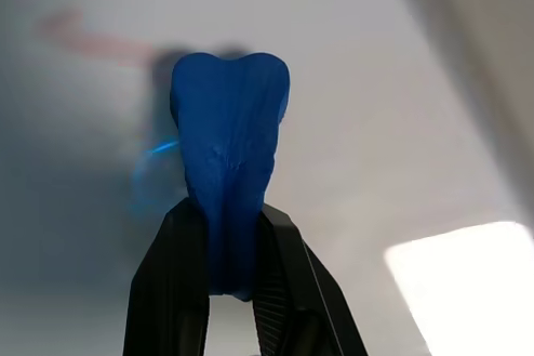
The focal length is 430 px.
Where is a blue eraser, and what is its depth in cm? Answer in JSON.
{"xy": [229, 171], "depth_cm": 11.9}
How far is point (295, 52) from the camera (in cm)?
15.7
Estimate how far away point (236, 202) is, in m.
0.116
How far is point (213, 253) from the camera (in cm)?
11.6
